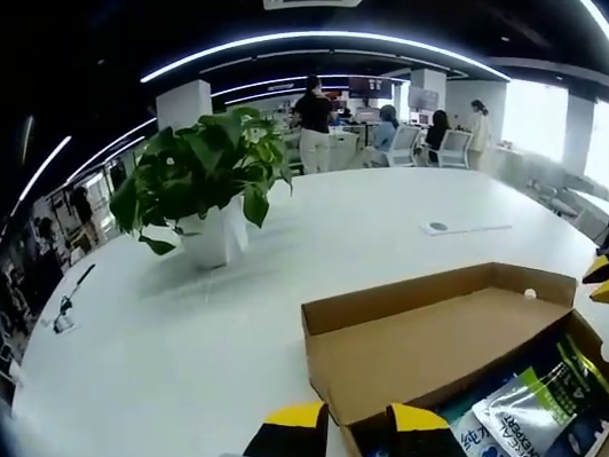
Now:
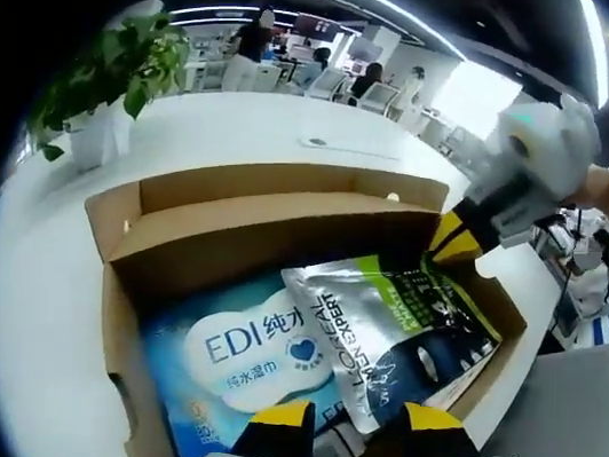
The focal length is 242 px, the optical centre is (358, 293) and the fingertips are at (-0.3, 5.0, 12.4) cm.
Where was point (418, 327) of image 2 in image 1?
[567, 417]
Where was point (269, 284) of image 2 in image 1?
[459, 409]
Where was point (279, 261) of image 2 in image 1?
[465, 390]
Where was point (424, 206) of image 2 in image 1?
[560, 304]
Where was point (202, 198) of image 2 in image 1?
[362, 319]
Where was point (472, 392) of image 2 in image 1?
[602, 454]
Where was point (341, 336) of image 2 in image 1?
[521, 444]
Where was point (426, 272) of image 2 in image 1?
[567, 360]
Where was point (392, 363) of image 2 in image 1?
[553, 454]
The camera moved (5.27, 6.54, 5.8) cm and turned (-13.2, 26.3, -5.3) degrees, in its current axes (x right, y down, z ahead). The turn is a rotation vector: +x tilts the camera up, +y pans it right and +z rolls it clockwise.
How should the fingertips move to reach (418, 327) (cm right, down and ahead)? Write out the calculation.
Match in image 1: (567, 417)
Lens distortion: too large to triangulate
Depth ~ 16.8 cm
Right of the camera = (x - centre x) * depth / focal length = (418 - 358) * 16.8 / 242 = 4.2 cm
Down from the camera = (y - centre y) * depth / focal length = (327 - 293) * 16.8 / 242 = 2.4 cm
Offset = (right, down, depth) - fingertips = (4.2, 2.4, 16.8) - (-0.3, 5.0, 12.4) = (4.5, -2.6, 4.4) cm
Would the fingertips close on that exact spot? no
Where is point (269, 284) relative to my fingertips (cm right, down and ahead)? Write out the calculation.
Match in image 1: (459, 409)
Lens distortion: too large to triangulate
Depth ~ 16.6 cm
Right of the camera ~ -6.4 cm
Down from the camera ~ -0.7 cm
Offset = (right, down, depth) - fingertips = (-6.4, -0.7, 16.6) - (-0.3, 5.0, 12.4) = (-6.1, -5.7, 4.2) cm
Would the fingertips close on that exact spot? no
